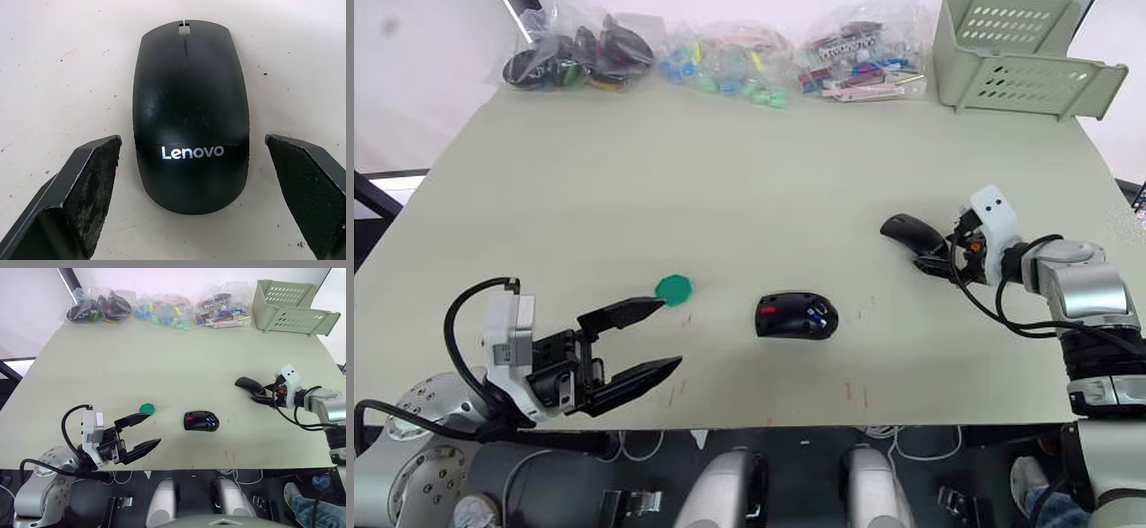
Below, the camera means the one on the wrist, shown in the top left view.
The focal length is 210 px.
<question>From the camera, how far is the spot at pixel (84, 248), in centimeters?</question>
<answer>6</answer>
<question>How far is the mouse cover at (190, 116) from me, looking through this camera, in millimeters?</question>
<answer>92</answer>
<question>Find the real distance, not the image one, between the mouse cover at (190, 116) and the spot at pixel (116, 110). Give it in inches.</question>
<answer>2</answer>
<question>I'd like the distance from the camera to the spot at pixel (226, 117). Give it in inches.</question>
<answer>4</answer>
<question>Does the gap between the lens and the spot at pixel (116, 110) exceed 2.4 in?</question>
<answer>Yes</answer>
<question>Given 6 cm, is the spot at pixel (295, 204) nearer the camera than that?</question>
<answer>No</answer>
